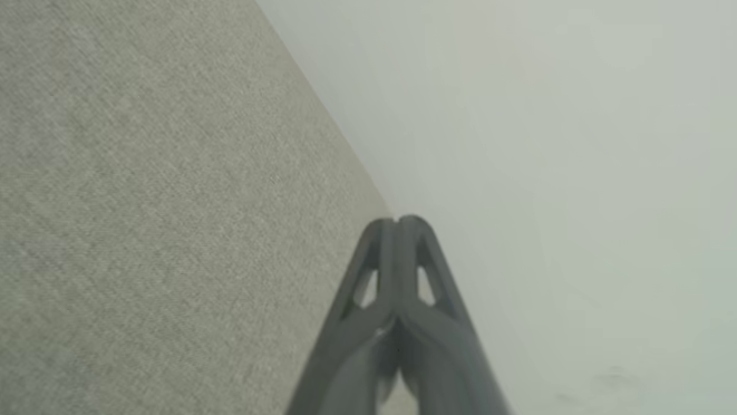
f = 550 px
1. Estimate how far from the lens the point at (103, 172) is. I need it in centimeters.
20.4
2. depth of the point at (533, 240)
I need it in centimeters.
70.1
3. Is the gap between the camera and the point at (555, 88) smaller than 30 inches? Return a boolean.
true
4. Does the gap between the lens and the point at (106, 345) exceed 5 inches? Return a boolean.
true
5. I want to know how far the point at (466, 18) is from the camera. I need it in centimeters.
54.2
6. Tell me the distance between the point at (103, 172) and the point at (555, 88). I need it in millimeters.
488
